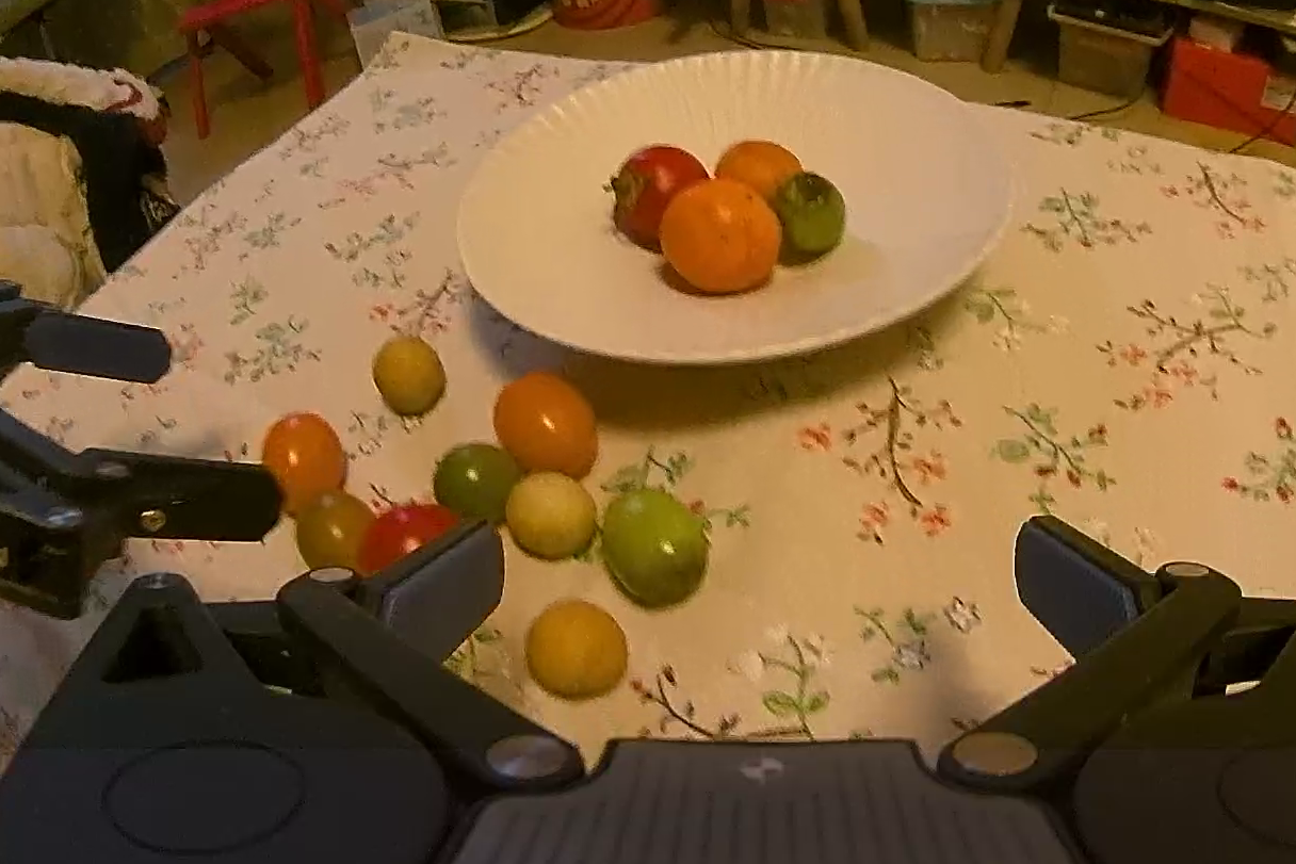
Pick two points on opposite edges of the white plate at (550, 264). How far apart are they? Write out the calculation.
Physical size ~ 20.7 cm
Edge pixels: (456, 230), (1018, 185)
Apparent size = sqrt((1018 - 456)**2 + (230 - 185)**2) = 564 px
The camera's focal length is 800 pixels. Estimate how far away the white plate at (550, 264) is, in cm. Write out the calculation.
Depth = focal length * physical size / apparent size = 800 * 20.7 / 564 = 29.4 cm
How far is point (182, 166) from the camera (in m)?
1.266
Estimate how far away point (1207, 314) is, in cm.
27.0
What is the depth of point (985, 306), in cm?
28.7
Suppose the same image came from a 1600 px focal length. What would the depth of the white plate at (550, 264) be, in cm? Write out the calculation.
Depth = focal length * physical size / apparent size = 1600 * 20.7 / 564 = 58.7 cm
